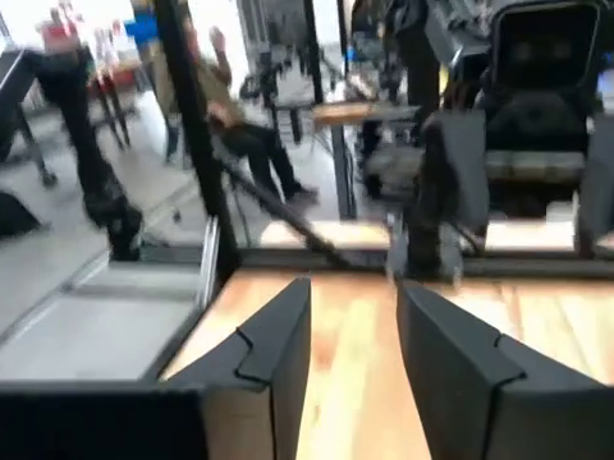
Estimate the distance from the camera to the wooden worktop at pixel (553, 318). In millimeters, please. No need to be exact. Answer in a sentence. It's 569 mm away.
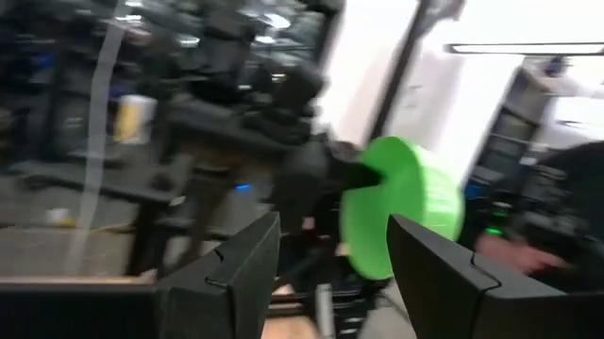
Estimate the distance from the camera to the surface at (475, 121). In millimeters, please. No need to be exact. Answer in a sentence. It's 3174 mm away.
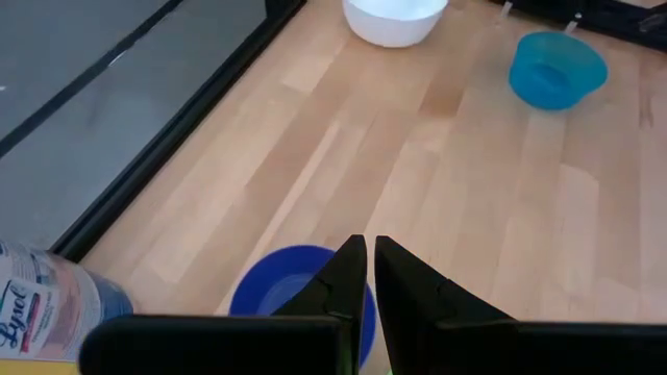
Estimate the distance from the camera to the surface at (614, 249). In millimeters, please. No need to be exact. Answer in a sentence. It's 366 mm away.
